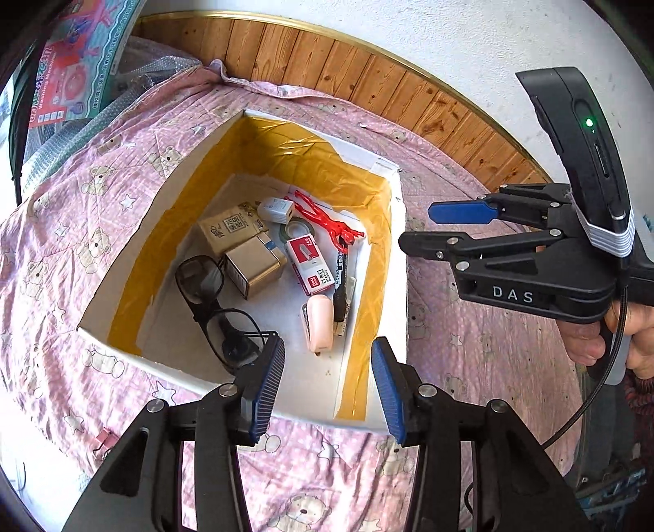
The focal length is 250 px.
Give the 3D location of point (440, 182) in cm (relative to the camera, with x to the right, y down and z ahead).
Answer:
(30.2, -25.4, 58.8)

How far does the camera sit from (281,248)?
32.2 centimetres

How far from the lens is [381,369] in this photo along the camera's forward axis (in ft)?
0.325

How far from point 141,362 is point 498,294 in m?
0.192

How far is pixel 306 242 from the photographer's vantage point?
0.311 meters

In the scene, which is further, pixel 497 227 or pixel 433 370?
pixel 497 227

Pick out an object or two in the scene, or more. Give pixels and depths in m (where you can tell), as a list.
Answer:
- brown packet (230, 229): 0.281 m
- white box (393, 311): 0.204 m
- small pink clip (100, 440)
- pink quilt (74, 254)
- glasses (202, 314)
- black marker (340, 282): 0.306 m

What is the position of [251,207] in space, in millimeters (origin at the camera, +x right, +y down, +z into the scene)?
(-97, -91, 307)

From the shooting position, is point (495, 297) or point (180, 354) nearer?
point (495, 297)

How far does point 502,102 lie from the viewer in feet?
1.316

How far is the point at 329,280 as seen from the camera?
30.8 cm

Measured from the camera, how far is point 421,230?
0.449 metres

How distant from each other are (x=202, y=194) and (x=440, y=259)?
0.265 m

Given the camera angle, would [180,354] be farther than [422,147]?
No

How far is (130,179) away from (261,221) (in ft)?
0.784

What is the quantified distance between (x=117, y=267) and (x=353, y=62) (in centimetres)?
62.7

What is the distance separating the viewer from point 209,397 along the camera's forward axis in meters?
0.072

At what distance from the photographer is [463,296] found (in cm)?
11.0
